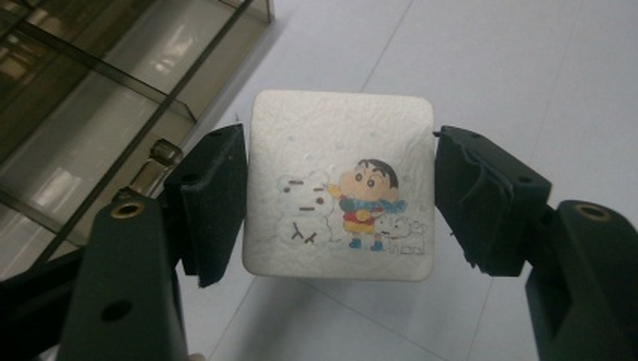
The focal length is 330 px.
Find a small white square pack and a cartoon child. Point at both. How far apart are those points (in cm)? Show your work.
Small white square pack: pixel (339, 217), depth ≈ 9.0 cm
Cartoon child: pixel (366, 191), depth ≈ 9.0 cm
Offset across the image ≈ 1.0 cm
Depth offset = 9.0 − 9.0 = 0.0 cm
Straight-line distance = √(offset across the image² + depth offset²) = √(1.0² + 0.0²) = 1.0 cm
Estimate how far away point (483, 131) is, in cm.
16.6
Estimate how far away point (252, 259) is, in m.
0.089
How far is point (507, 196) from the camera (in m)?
0.067
